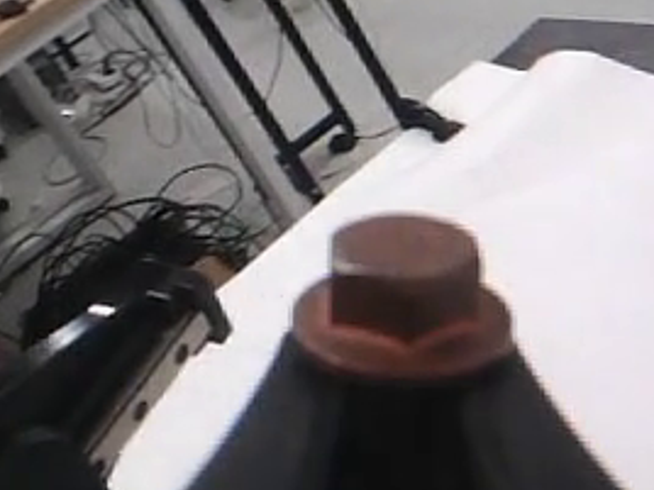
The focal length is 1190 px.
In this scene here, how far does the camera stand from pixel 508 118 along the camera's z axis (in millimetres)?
802

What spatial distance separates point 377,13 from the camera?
3184 mm

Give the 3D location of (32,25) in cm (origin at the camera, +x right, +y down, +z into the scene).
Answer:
(-43.5, -32.6, 178.2)

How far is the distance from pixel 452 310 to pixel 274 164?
2135 mm

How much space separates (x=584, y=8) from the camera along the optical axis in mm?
2592

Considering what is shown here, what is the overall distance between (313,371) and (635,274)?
1.762 feet

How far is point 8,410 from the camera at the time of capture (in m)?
0.240

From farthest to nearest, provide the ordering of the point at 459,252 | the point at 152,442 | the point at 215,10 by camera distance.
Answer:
the point at 215,10, the point at 152,442, the point at 459,252

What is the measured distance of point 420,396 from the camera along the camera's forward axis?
106 millimetres

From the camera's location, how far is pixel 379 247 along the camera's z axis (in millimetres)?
112

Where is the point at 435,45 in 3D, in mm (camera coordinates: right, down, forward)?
(260, -479, 2836)

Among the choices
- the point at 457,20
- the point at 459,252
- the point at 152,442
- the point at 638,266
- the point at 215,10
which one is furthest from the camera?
the point at 215,10

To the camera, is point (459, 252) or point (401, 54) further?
point (401, 54)

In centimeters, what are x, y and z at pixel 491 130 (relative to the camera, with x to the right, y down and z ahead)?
(11.1, -7.7, 80.3)

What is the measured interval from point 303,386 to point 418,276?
14 millimetres

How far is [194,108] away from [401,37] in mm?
578

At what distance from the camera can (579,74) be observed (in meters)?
0.794

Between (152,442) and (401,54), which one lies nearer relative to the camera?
(152,442)

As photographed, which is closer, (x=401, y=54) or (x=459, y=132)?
(x=459, y=132)

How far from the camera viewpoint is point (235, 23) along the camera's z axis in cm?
353.7

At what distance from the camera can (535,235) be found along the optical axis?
27.17 inches

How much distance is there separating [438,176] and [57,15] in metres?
1.146
